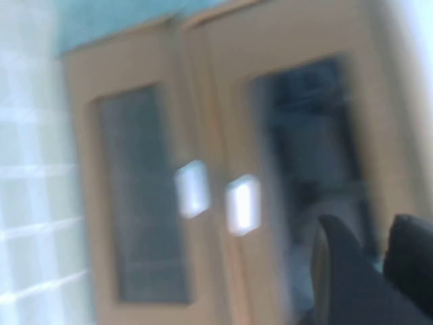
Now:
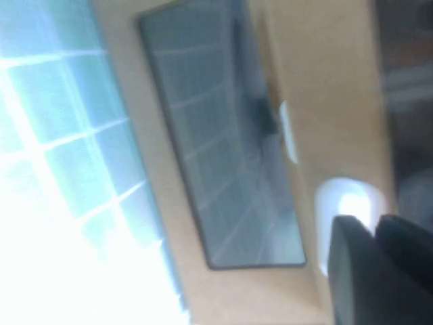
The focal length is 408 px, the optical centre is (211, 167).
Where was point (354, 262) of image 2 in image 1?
on the gripper
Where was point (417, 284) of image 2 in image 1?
on the gripper
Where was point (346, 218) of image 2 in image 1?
moved
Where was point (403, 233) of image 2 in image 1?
on the gripper
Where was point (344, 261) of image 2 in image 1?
on the gripper
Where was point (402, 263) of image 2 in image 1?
on the gripper
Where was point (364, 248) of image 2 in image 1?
on the gripper
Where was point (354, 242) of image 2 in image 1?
on the gripper
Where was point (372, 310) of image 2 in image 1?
on the gripper
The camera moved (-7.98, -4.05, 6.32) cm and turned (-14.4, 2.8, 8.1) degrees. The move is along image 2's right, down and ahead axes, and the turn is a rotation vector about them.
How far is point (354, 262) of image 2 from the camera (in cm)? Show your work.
In image 1: it moves with the camera, so can't triangulate
Depth by eye: about 8.3 cm
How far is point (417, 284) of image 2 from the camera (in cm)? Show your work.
In image 1: it moves with the camera, so can't triangulate
Depth by eye: about 7.3 cm
